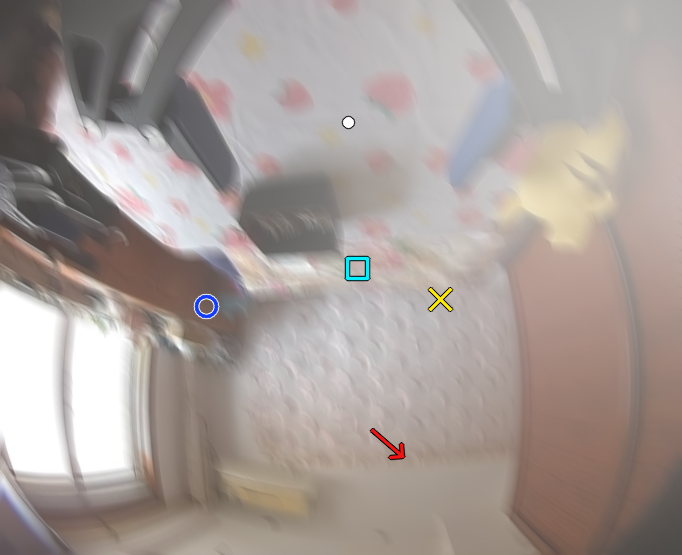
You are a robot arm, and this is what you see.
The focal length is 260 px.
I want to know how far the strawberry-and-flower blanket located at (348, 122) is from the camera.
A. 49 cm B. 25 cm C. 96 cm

B. 25 cm

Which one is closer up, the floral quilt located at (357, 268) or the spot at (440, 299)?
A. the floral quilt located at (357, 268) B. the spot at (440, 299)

A. the floral quilt located at (357, 268)

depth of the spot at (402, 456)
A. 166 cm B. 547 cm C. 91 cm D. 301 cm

A. 166 cm

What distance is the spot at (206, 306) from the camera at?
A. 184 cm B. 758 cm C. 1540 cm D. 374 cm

A. 184 cm

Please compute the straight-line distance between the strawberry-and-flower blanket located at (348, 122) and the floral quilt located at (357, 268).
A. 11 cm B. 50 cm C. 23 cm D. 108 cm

D. 108 cm

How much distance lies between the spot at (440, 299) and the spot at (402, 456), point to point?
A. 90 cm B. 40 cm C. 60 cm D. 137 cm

D. 137 cm

